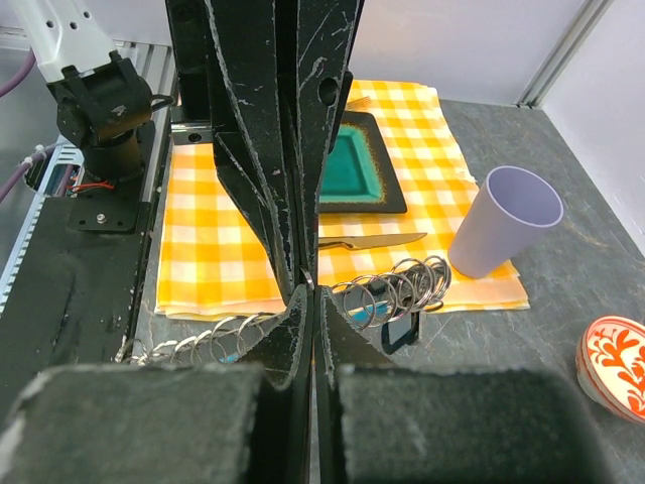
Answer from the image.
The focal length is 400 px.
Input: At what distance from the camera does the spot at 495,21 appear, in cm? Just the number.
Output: 70.9
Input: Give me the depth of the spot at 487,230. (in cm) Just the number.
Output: 42.9
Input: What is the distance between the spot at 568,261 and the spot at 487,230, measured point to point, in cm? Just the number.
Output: 21.5
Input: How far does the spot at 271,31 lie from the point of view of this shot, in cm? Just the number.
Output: 12.4
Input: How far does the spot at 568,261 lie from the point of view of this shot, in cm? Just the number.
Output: 55.4
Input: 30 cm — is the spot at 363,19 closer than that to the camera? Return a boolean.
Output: false
